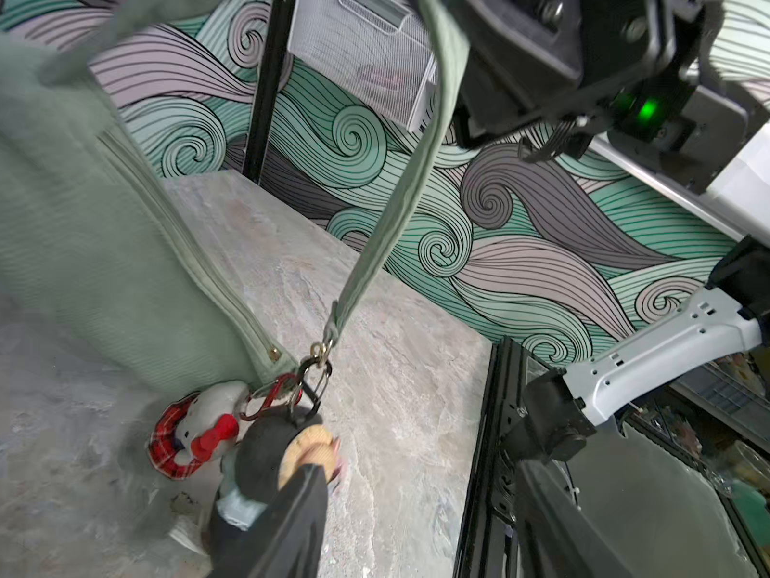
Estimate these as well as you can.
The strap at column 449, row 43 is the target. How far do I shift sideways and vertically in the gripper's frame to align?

right: 1.0 cm and up: 11.0 cm

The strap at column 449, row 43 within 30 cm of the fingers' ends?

yes

